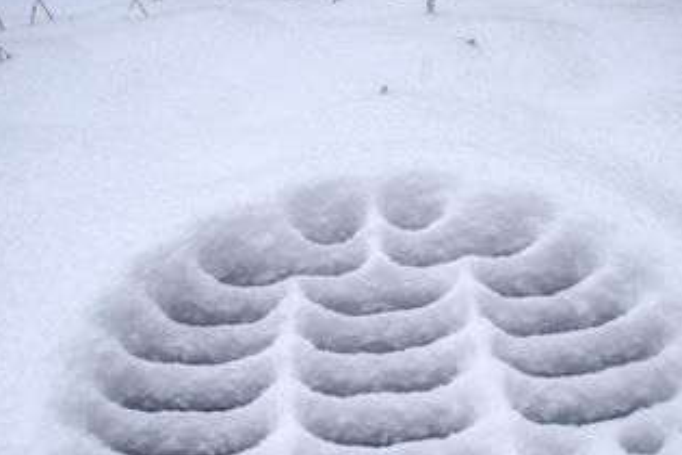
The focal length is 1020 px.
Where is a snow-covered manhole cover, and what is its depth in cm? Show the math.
Pixel: (371, 384)
Endpoints: (81, 423), (670, 336)
Apparent span = sqrt((670 - 81)^2 + (423 - 336)^2) = 595 px
Physical span: about 58.5 cm
Depth = focal length * physical span / apparent span = 1020 * 58.5 / 595 = 100.3 cm
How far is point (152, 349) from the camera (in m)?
1.040
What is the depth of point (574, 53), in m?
1.459
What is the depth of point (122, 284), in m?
1.050
